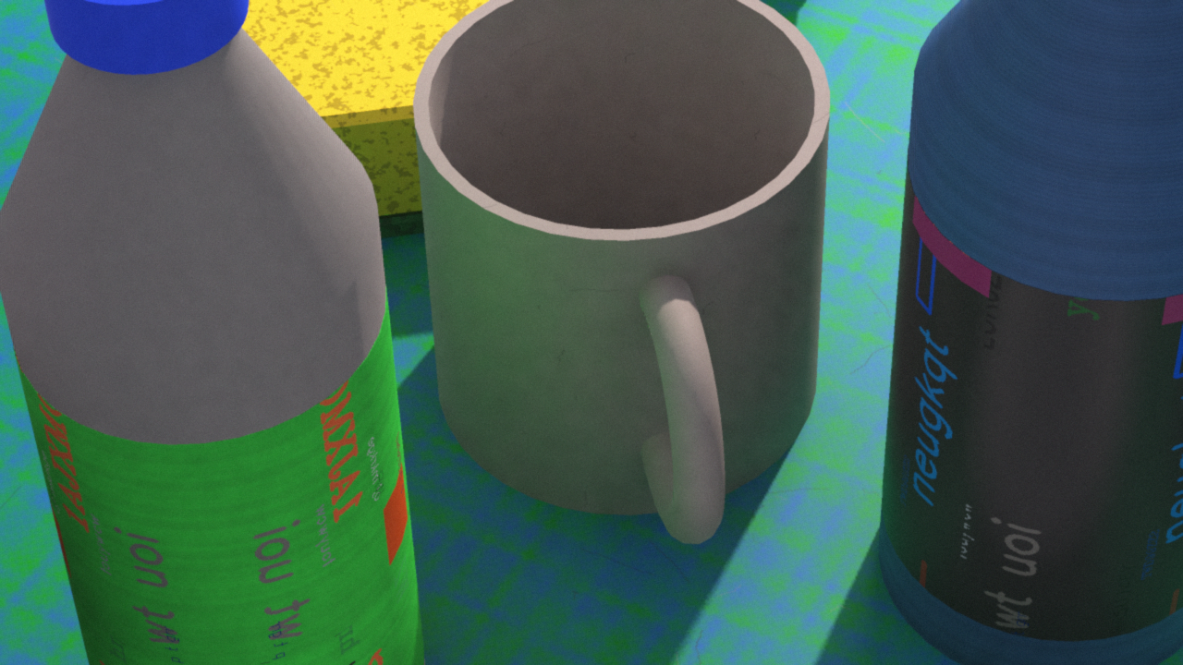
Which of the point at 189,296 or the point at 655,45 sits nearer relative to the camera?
the point at 189,296

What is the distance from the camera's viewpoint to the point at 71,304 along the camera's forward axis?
1.437 feet

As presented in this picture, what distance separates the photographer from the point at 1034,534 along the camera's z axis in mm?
522

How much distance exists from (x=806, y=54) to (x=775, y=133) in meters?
0.03

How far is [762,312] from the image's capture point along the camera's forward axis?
55.9 centimetres

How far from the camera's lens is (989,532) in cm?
52.7

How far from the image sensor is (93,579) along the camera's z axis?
0.49 metres

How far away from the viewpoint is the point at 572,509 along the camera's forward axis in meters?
0.59

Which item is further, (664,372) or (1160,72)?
(664,372)

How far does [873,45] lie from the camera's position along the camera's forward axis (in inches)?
27.22

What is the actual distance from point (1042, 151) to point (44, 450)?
17.2cm

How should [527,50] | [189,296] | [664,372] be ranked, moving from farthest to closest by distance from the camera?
[527,50], [664,372], [189,296]

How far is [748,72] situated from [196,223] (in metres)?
0.19

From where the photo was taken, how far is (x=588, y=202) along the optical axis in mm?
631

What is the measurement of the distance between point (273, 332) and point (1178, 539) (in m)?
0.19

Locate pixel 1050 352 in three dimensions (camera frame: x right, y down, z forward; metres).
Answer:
(0.079, 0.003, 0.488)

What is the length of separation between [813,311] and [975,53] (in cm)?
11.8

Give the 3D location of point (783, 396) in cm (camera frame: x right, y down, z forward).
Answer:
(3.9, 1.3, 58.4)

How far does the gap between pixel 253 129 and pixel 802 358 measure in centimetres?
18.4

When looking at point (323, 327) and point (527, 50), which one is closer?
point (323, 327)

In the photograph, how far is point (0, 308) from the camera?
634mm

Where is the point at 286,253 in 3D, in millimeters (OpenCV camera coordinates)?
(-47, -12, 438)

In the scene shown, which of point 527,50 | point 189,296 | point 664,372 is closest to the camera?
point 189,296
